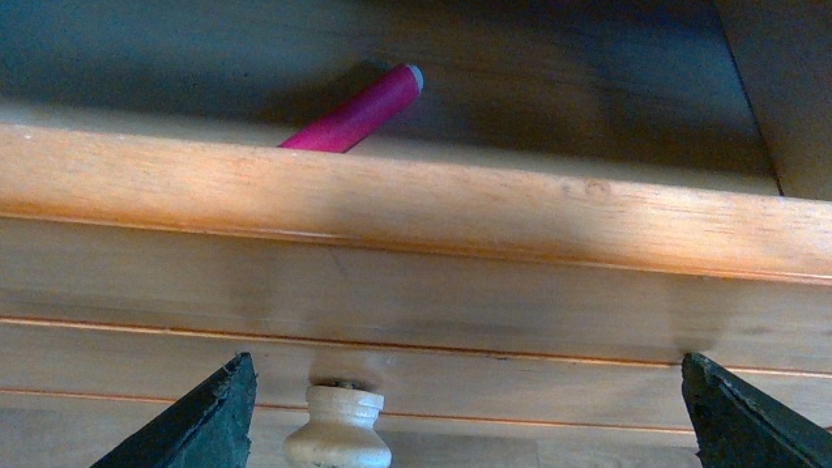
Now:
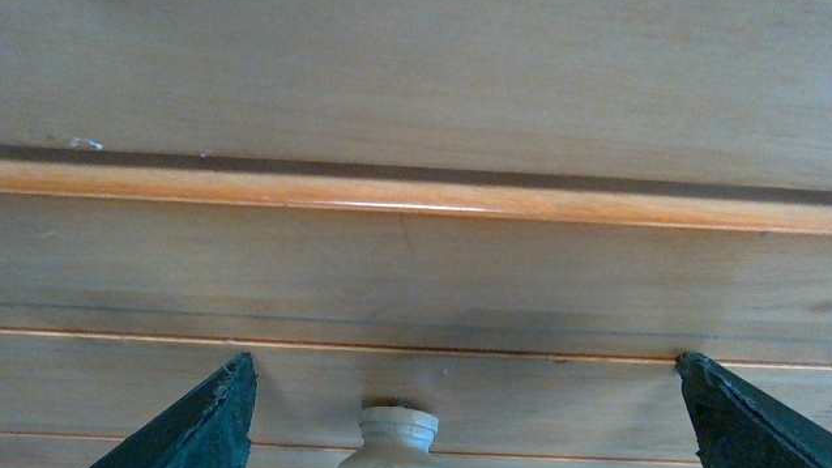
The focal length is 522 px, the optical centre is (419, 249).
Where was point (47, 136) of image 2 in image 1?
out of view
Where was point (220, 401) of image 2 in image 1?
on the gripper
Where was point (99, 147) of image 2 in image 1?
out of view
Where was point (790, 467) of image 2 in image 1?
on the gripper
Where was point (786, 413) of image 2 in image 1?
on the gripper
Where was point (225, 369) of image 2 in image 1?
on the gripper
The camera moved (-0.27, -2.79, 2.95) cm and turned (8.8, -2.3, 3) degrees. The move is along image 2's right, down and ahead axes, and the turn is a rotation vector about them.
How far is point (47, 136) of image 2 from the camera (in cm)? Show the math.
In image 1: out of view, so can't triangulate
Depth ≈ 6.1 cm
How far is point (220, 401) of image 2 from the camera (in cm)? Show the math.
In image 1: it moves with the camera, so can't triangulate
Depth ≈ 8.2 cm
